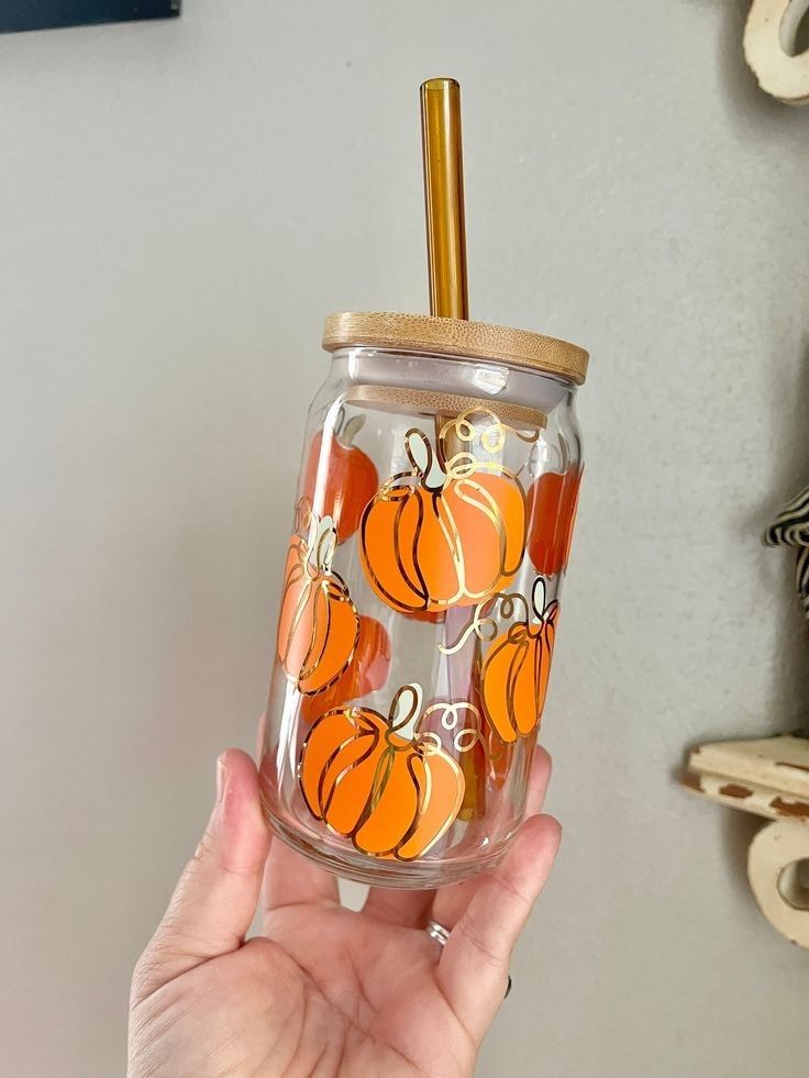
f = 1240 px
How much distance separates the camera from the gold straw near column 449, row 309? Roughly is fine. 13 in
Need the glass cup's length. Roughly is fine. 6 in
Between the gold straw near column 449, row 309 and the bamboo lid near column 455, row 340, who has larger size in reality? the gold straw
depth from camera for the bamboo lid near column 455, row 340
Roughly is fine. 12 in
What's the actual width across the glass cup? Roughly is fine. 3 in
